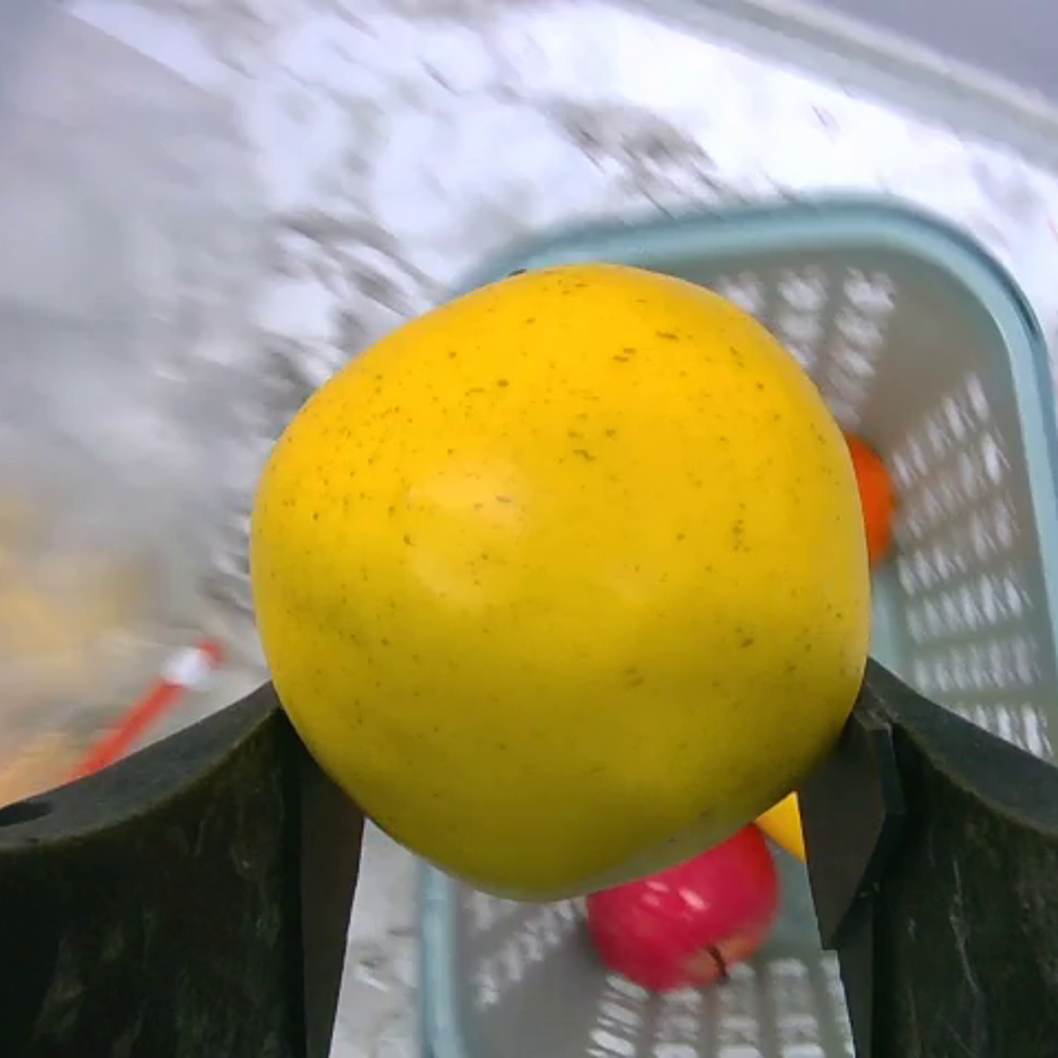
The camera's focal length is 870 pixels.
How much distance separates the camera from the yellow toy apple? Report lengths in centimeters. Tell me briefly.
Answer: The camera sees the yellow toy apple at a depth of 8.2 cm.
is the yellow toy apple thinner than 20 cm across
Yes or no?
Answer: Yes
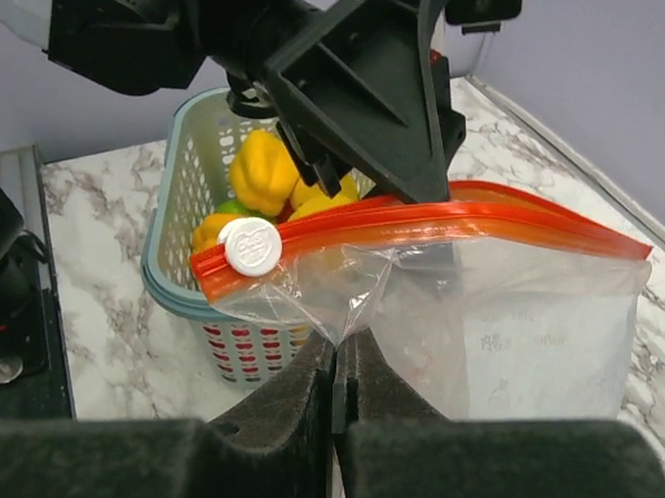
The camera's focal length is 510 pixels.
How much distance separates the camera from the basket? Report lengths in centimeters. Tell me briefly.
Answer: The camera sees the basket at a depth of 35.2 cm.
